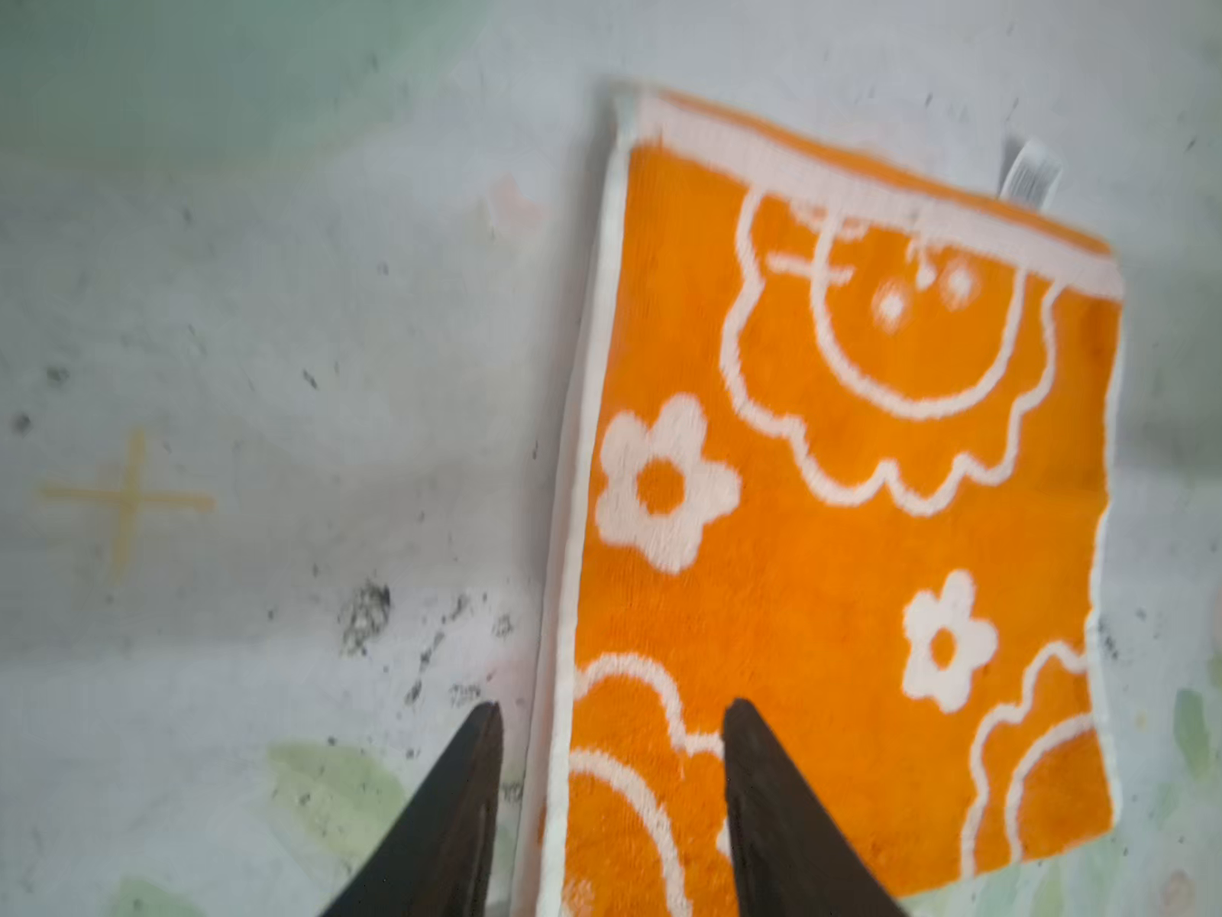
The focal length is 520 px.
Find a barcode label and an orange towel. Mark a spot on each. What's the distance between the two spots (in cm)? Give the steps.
Barcode label: pixel (1032, 176), depth ~ 22.6 cm
Orange towel: pixel (834, 510), depth ~ 18.3 cm
Offset in the image plane ~ 16.9 cm
Depth offset = 22.6 - 18.3 = 4.3 cm
Distance = sqrt(offset in the image plane**2 + depth offset**2) = sqrt(16.9**2 + 4.3**2) = 17.4 cm
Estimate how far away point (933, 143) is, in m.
0.207
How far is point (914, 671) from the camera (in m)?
0.197
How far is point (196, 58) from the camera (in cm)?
12.6
